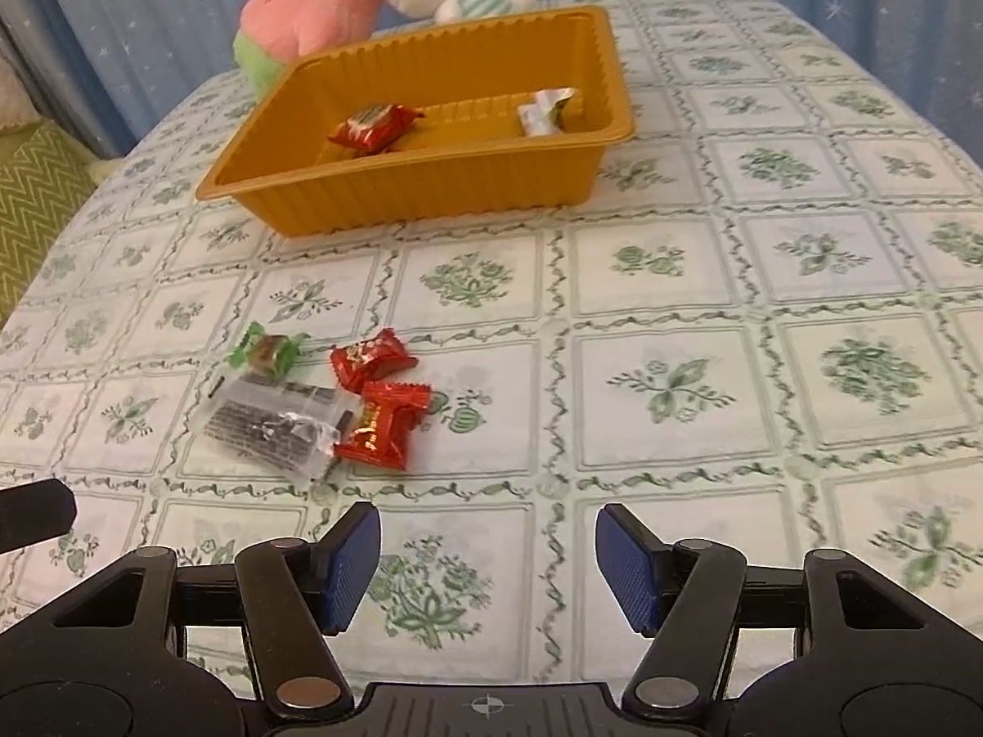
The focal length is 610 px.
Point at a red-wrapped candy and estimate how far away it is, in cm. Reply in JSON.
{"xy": [381, 355], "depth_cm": 29.2}
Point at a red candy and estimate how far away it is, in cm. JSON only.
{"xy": [376, 126], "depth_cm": 43.2}
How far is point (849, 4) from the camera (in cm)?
64.1
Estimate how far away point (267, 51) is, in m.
0.513
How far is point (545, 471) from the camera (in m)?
0.249
